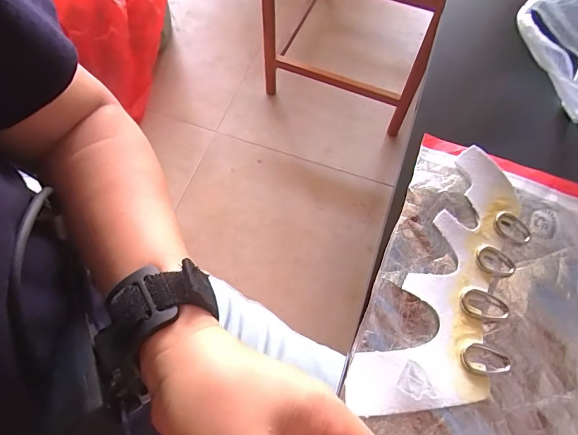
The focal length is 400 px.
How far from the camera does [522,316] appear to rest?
11.10 inches

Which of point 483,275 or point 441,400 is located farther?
point 483,275

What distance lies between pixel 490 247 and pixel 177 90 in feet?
4.064

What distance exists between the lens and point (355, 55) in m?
1.374

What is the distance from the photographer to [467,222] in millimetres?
306

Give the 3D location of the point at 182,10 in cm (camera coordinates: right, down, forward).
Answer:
(-36.4, -70.9, 138.1)

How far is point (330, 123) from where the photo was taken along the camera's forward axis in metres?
1.206

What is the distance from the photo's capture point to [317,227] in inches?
42.63

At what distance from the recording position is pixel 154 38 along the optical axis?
1183 millimetres

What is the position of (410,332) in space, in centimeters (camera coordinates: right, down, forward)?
(8.4, 7.9, 28.0)

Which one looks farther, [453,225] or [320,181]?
[320,181]

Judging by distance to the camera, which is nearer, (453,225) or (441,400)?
(441,400)

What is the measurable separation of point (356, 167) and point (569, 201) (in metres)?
0.863

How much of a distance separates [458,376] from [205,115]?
3.798 feet

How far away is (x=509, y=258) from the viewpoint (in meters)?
0.298

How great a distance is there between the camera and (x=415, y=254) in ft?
0.990

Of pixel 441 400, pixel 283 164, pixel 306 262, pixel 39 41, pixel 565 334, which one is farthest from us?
pixel 283 164

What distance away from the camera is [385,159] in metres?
1.190

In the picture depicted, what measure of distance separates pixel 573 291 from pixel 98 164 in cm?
33.5

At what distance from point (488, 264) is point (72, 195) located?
284 mm

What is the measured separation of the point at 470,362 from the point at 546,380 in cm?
5.2

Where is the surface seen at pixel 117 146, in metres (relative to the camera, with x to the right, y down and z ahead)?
(-0.109, -0.045, 0.257)

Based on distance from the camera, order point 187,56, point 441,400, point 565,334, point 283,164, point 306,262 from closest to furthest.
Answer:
point 441,400 → point 565,334 → point 306,262 → point 283,164 → point 187,56
